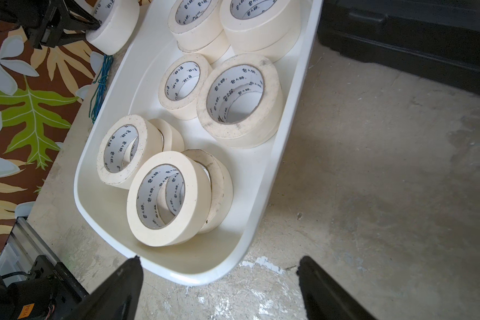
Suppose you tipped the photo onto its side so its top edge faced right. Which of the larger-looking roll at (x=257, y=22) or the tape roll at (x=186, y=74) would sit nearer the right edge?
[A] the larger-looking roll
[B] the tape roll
[A]
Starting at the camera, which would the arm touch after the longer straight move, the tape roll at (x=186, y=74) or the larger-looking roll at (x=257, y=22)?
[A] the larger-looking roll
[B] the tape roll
[B]
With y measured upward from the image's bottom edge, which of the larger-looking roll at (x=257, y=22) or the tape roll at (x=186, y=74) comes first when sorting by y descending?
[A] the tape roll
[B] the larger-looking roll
[B]
